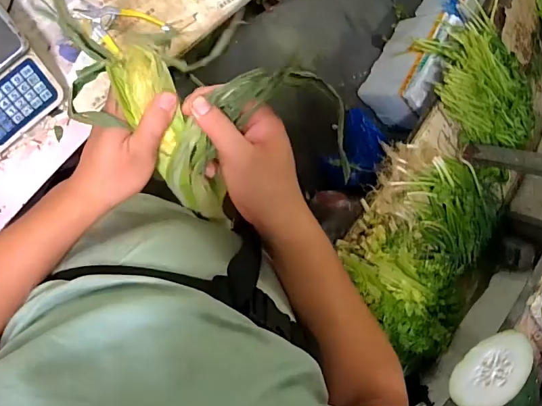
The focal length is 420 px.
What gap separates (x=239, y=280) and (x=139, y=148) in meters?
0.143

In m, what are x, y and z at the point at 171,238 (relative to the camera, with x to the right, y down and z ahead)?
(-0.092, 0.033, 0.377)

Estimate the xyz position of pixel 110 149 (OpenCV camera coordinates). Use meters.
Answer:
(-0.142, -0.048, 0.349)

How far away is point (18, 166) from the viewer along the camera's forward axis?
0.567 meters

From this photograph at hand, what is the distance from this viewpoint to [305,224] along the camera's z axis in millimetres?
378

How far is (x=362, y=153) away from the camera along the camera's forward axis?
166.4cm

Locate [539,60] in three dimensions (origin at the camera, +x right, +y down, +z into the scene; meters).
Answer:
(1.222, -0.593, 1.479)

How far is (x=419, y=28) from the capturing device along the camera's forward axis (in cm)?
171.5

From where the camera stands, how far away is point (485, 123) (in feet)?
4.173

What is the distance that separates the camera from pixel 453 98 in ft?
3.968

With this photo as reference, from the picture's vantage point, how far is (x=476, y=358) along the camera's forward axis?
0.726 m

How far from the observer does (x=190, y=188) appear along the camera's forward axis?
0.402 meters

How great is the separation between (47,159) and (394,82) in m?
1.336

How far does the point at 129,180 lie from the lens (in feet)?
1.183
